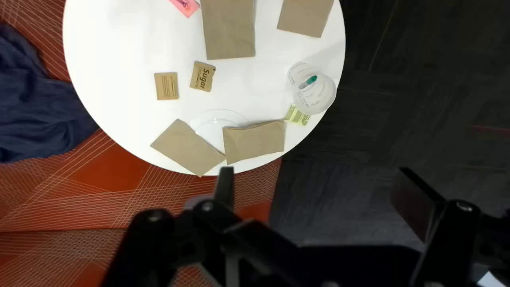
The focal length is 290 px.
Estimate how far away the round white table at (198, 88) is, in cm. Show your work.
Physical size ≈ 56.6 cm
Endpoints: (75, 88), (337, 88)
Size in the image = 337 − 75 = 262 px
Distance = focal length × physical size / size in the image = 290 × 56.6 / 262 = 62.6 cm
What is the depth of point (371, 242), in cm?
244.9
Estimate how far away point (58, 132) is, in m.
0.918
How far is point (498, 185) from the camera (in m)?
2.265
